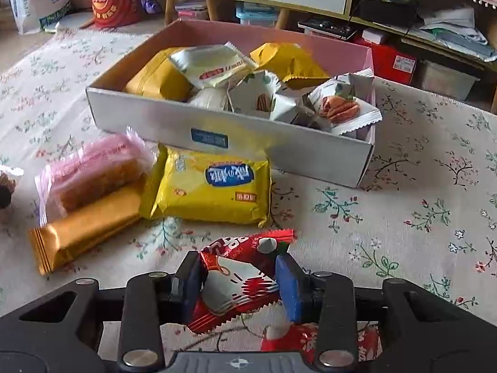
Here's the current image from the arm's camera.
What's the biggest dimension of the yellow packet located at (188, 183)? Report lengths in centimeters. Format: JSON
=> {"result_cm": 8.7}
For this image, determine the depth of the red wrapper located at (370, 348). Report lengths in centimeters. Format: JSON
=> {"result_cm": 16.7}
